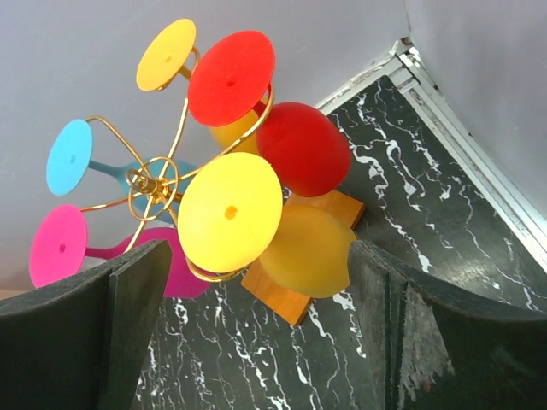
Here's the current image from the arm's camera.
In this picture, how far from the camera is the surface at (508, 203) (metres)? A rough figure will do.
0.42 m
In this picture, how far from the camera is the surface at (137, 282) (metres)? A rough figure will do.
0.11 m
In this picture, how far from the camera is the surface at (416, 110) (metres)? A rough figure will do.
0.52 m
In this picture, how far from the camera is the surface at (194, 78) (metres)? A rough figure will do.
0.25 m
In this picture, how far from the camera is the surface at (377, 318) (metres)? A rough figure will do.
0.11 m
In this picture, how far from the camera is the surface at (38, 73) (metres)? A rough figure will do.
0.41 m
